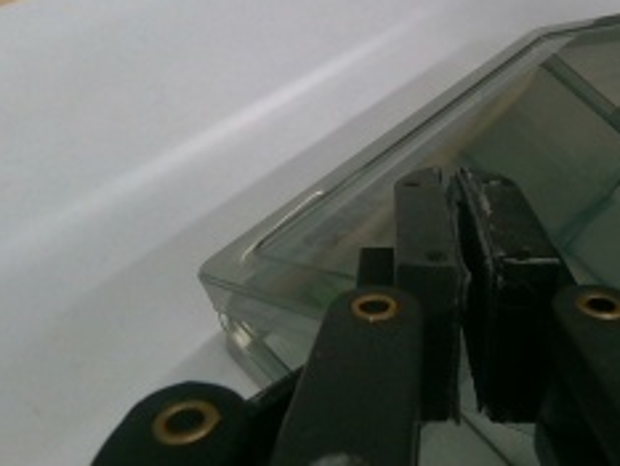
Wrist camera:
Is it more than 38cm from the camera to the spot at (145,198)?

No

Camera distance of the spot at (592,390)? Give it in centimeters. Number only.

5.9

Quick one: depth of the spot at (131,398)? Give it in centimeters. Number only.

19.6

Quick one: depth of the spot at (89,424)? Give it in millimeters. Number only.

190

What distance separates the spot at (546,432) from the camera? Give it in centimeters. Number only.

7.4

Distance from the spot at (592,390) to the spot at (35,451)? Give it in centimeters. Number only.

17.3

